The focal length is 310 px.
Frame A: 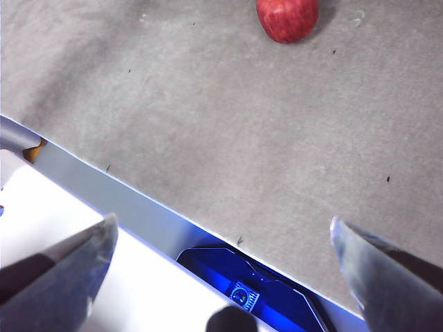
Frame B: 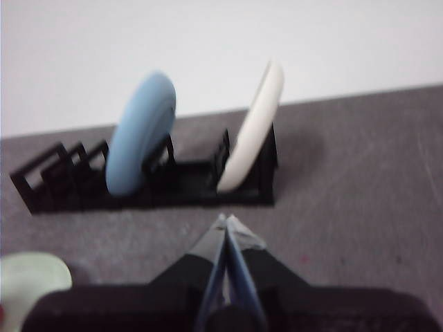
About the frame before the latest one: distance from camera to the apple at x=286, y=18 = 35.2 centimetres
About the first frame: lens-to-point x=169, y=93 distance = 44.5 centimetres
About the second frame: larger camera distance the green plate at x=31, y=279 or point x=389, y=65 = Point x=389, y=65
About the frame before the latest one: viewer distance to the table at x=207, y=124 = 40.6 centimetres
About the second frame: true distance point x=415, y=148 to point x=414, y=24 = 33.7 centimetres
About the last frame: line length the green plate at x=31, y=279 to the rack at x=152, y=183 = 19.4 centimetres
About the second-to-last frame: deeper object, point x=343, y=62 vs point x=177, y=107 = Point x=177, y=107
